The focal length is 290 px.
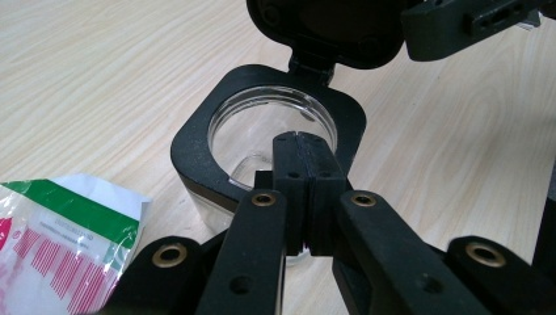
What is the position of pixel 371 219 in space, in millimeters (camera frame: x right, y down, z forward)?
(22, 15, 67)

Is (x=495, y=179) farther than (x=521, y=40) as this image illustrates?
No

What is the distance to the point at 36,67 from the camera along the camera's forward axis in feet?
0.851

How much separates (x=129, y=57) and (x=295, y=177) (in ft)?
0.855

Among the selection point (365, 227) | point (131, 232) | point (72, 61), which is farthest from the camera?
point (72, 61)

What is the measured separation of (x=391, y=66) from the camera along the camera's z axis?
28.0 cm

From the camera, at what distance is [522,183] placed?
21.4 cm

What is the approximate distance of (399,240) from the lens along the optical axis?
6.0cm

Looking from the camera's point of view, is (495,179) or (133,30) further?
(133,30)

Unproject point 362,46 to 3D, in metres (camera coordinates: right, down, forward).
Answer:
(0.037, -0.049, 0.124)

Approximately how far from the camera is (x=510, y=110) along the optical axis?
25.4cm

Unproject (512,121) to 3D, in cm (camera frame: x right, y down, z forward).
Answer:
(20.5, -3.2, 24.7)

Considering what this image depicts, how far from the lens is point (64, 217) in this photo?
130 mm

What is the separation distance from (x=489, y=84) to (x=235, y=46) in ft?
0.821

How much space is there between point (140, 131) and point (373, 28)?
18.6 cm

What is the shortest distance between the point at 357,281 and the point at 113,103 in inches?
9.67

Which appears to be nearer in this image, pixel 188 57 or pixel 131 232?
pixel 131 232

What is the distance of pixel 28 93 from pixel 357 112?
10.93 inches

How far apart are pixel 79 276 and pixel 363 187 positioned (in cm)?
17.3

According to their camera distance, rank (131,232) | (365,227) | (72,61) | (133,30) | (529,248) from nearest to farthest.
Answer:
1. (365,227)
2. (131,232)
3. (529,248)
4. (72,61)
5. (133,30)

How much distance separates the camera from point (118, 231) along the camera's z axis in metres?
0.123

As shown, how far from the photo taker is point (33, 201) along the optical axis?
0.449 ft

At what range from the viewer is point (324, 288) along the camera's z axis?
170 mm
